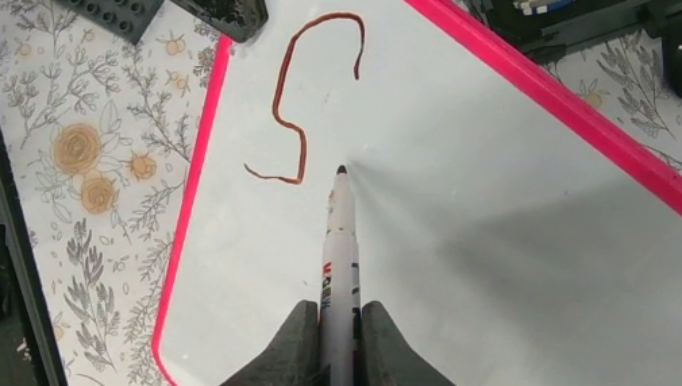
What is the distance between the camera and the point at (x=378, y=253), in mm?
199
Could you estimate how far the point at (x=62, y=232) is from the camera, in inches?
16.8
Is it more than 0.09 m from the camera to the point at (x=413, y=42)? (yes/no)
Yes
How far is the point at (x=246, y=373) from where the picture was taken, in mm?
94
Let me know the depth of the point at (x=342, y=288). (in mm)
142
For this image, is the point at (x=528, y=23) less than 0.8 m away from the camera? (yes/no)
Yes
